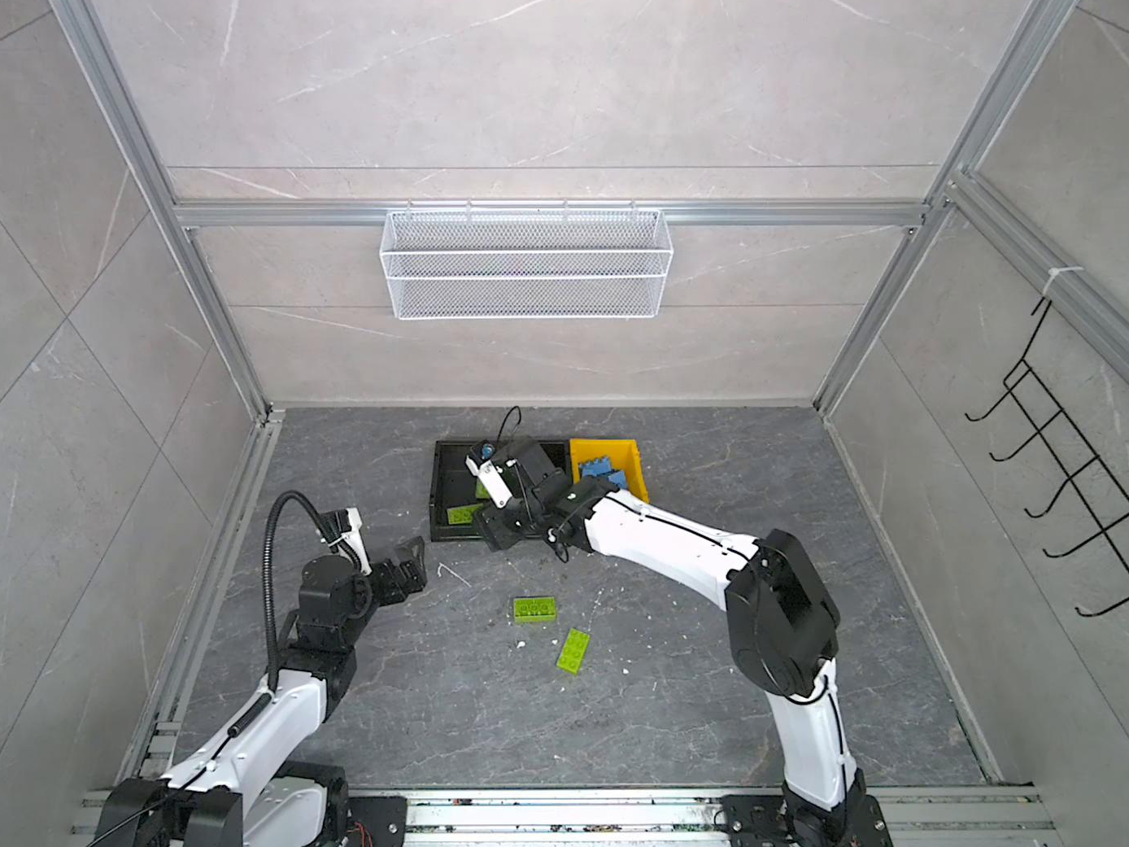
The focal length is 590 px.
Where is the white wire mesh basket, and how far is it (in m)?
(447, 277), 1.013 m
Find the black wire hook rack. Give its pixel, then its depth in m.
(1022, 382), 0.786 m
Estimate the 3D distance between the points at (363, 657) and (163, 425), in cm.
49.0
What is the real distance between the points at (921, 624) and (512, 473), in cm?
76.7
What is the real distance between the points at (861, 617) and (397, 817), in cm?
75.4
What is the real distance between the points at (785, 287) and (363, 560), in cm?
86.0
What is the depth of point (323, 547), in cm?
102.1
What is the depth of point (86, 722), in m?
0.775
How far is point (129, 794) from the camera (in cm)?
42.6
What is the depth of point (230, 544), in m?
1.049
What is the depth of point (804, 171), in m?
0.902
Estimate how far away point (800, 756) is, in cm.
61.8
